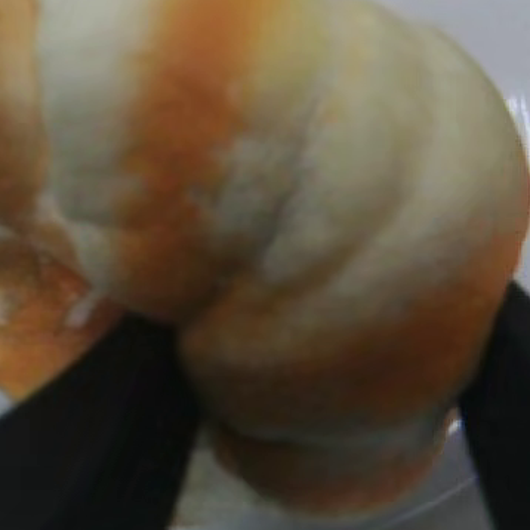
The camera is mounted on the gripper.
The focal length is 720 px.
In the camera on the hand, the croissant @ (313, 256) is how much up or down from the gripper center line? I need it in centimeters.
Up 2.8 cm.
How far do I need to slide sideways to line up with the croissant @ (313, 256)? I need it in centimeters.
Left 0.3 cm.
